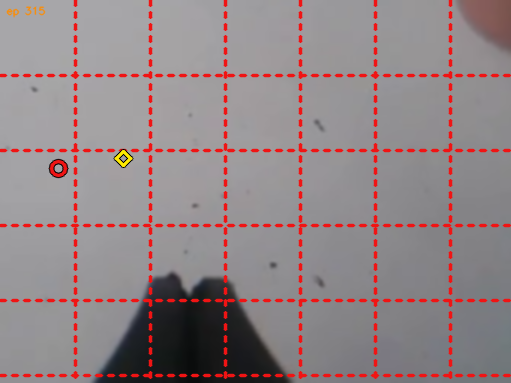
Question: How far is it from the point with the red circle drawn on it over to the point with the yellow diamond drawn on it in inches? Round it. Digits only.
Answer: 1

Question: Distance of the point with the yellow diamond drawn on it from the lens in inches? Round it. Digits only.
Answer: 12

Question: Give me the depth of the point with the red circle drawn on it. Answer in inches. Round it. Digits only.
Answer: 12

